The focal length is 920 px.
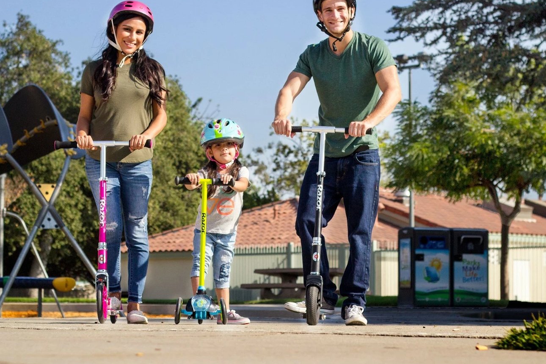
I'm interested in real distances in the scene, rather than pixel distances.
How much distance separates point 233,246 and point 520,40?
37.8 ft

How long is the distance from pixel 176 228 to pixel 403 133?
76.8 ft

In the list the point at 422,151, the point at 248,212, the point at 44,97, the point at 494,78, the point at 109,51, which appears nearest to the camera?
the point at 109,51

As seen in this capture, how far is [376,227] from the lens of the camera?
49.1m

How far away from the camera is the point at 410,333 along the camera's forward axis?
5162mm

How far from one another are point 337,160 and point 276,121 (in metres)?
0.55

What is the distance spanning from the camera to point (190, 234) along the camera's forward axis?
45.6 m

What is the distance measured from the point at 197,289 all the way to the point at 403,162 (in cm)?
2269

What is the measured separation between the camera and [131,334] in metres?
5.17

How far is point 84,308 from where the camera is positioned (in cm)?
1926

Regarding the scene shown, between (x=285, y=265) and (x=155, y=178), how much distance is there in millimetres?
13666

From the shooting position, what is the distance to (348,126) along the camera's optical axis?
21.0ft

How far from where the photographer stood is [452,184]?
2856 cm

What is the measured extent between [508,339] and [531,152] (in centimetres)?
2469

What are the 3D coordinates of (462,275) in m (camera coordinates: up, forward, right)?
(-1.77, 17.58, 3.60)

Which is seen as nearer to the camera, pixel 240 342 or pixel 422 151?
pixel 240 342

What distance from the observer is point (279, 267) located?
38231 millimetres

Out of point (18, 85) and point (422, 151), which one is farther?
point (18, 85)

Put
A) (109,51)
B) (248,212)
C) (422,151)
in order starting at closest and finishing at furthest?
(109,51), (422,151), (248,212)

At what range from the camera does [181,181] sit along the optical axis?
262 inches

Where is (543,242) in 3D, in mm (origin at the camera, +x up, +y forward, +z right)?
(-3225, 49438, 14411)

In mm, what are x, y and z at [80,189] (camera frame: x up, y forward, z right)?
(-363, 46230, -9685)

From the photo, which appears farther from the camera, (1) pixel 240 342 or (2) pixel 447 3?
(2) pixel 447 3
